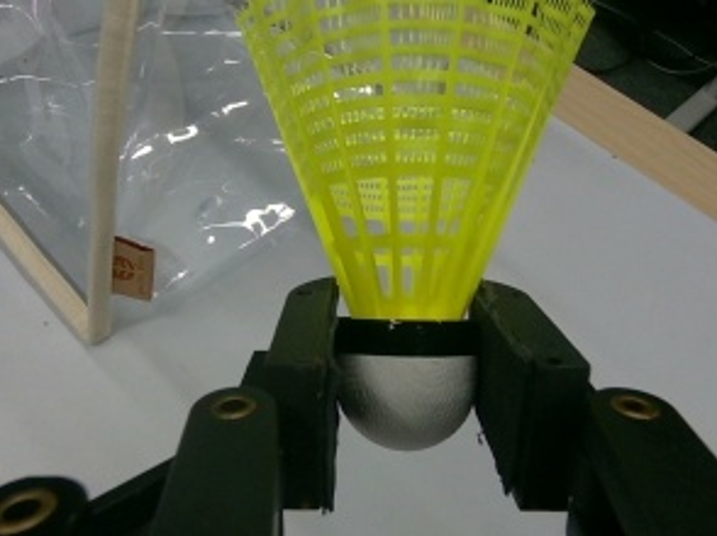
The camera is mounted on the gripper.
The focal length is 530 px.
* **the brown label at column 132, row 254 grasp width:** 1.7cm
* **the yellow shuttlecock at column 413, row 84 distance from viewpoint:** 8.0cm
